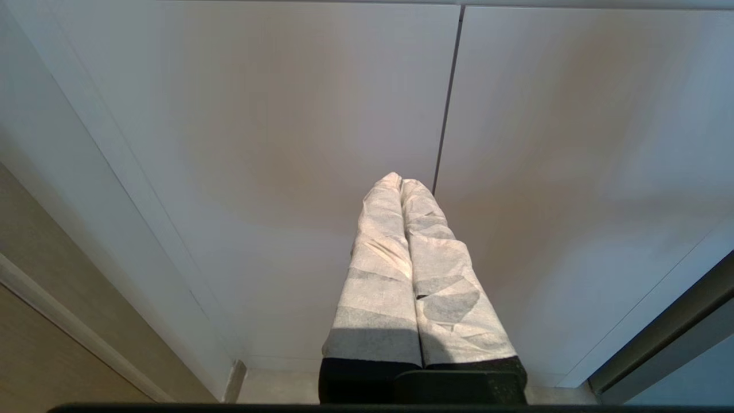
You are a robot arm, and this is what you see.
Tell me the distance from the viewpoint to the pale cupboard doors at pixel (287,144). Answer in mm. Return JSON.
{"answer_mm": 490}
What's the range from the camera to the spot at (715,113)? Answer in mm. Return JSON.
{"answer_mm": 383}
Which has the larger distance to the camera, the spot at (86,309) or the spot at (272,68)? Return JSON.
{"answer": "spot at (86,309)"}
